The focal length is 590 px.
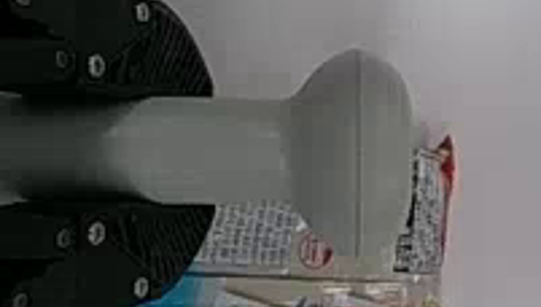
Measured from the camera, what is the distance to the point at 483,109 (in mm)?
341

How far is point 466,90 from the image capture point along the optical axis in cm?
33.6

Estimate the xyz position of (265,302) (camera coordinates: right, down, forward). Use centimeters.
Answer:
(-0.1, 6.1, 24.6)

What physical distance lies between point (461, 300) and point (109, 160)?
23.3 cm

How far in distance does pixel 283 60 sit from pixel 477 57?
0.410ft

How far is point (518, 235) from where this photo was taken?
353 mm

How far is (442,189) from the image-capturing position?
0.287 meters

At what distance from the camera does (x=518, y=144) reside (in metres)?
0.352

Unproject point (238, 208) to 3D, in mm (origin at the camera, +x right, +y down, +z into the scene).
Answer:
(-11, 22, 239)

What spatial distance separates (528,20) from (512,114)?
64mm

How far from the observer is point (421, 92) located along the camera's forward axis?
0.325 meters

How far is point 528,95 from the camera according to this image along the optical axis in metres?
0.354

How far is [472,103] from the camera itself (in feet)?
1.110

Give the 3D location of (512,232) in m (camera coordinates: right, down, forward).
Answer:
(0.153, 0.051, 0.351)

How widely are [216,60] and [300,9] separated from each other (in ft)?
0.168

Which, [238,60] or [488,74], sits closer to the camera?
[238,60]

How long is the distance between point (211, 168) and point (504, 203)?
0.751 ft

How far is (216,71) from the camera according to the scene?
28.7cm

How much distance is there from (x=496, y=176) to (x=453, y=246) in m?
0.053
